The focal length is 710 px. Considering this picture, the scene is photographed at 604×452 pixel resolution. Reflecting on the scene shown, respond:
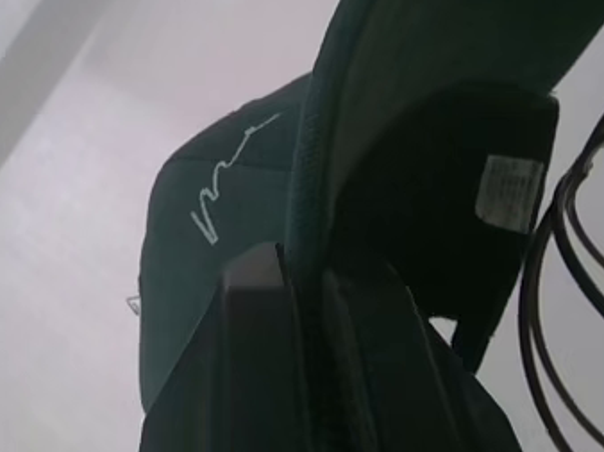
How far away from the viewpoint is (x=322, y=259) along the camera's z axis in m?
0.086

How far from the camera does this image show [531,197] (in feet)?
0.551

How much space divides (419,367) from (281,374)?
1.4cm

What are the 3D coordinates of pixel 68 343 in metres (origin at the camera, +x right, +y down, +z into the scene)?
(-0.244, 0.124, 0.723)

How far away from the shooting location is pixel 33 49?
2.583 feet

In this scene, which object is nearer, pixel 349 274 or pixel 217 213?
pixel 349 274

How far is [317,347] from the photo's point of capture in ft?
0.269

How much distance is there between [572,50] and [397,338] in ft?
0.356

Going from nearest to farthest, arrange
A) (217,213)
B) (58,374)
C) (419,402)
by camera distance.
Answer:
(419,402) < (217,213) < (58,374)

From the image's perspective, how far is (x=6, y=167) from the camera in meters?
0.768

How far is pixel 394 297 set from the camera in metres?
0.080

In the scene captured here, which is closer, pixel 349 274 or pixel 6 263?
pixel 349 274

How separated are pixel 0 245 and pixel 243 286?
751 millimetres

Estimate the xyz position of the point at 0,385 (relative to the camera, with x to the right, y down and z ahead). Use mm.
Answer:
(-321, 171, 730)

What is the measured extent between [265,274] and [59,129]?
0.742 metres

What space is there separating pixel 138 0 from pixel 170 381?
0.771m

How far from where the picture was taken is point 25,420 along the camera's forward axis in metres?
0.719

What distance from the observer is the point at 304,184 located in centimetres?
8.6

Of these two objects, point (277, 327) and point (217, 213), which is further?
point (217, 213)

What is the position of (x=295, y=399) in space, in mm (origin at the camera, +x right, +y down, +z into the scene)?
(-1, 16, 68)

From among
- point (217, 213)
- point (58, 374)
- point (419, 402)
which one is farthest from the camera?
point (58, 374)

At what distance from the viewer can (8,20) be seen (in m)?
0.800

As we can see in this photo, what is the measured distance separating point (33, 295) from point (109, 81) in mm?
250
